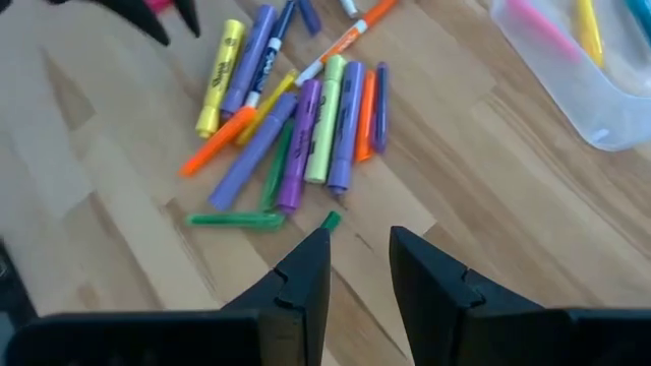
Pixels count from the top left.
Report the depth difference of the spot at x=392, y=54 with respect to the spot at x=429, y=275.
9.5 inches

distance camera the spot at x=546, y=126
11.2 inches

How far back from the lens is the spot at x=290, y=283?
2.7 inches

Distance between the spot at x=565, y=77 and the spot at x=546, y=126 please
1.6 inches

